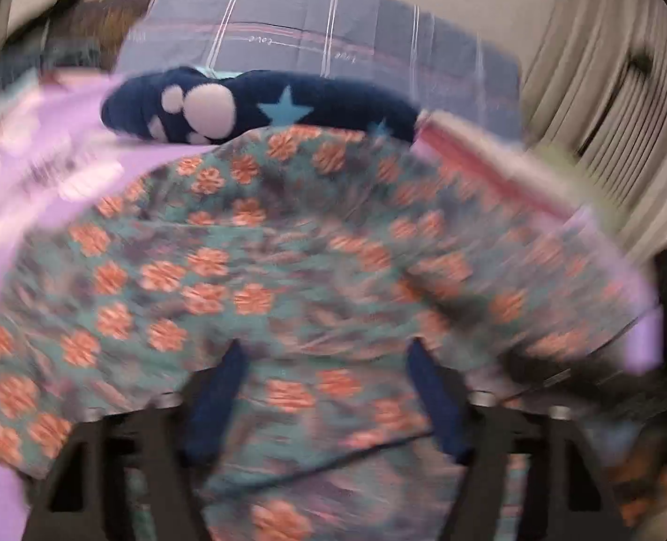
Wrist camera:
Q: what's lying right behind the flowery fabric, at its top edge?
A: A dark blue plush cushion or bolster lies just behind it.
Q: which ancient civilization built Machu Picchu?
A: Machu Picchu was built by the Inca in the 15th century.
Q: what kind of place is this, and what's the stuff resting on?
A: It looks like a bedroom, with things resting on a bed with a light purple cover.
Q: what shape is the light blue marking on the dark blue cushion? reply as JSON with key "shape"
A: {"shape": "star"}
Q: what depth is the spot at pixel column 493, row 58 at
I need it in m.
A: It's 0.839 m away.
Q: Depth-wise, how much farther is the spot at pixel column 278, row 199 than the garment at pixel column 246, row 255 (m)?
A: About 0.027 m.
